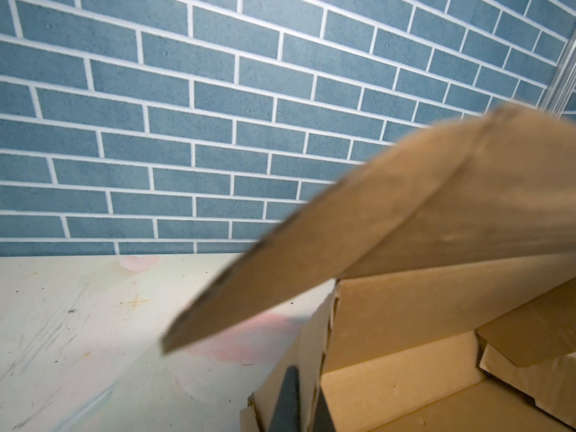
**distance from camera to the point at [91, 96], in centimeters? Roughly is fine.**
36 cm or so.

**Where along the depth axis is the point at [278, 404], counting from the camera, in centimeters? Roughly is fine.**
I'd say 7 cm.

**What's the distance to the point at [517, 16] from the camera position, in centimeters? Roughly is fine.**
Somewhere near 49 cm.

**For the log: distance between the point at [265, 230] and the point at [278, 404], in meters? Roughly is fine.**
Estimated: 0.43 m.

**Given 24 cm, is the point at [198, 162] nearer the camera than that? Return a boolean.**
false

